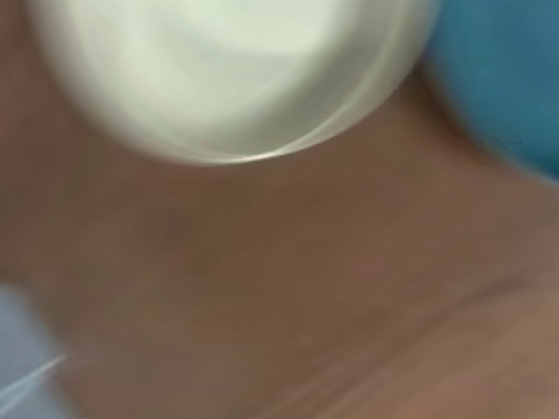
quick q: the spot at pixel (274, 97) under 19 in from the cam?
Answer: yes
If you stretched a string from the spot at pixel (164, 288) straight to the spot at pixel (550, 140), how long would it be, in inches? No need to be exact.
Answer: 10 in
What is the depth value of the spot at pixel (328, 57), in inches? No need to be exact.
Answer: 14 in
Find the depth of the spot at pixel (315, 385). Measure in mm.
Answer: 377 mm
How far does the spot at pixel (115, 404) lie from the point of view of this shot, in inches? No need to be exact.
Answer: 16 in
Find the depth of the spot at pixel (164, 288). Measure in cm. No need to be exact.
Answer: 40 cm
